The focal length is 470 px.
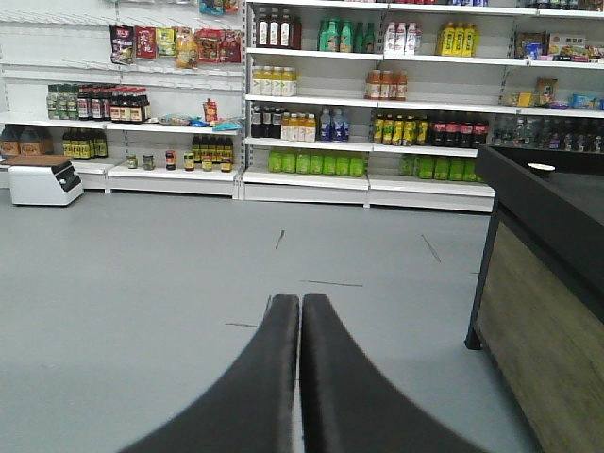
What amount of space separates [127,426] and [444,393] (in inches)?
37.45

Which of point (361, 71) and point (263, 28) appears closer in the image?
point (263, 28)

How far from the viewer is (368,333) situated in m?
1.80

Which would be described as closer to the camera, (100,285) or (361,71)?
(100,285)

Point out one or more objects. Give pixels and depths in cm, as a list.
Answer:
- bottles (316, 163): 332.4 cm

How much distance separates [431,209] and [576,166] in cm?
169.5

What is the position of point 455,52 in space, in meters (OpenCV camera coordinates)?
(1.000, -1.029, 3.018)

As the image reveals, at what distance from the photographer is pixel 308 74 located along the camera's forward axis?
3.34m

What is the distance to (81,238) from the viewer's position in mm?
2529

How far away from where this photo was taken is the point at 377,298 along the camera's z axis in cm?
206.1

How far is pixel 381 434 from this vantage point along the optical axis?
0.211 feet

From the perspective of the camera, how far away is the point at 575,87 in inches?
128.12

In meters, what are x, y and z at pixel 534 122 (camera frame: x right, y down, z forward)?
(1.579, -0.606, 3.158)

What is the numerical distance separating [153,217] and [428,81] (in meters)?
2.09

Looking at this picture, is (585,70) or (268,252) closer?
(268,252)

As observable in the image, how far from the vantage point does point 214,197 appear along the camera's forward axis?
323.8 centimetres

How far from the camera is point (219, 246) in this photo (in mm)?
2493

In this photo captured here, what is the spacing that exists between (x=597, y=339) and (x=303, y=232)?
6.126ft
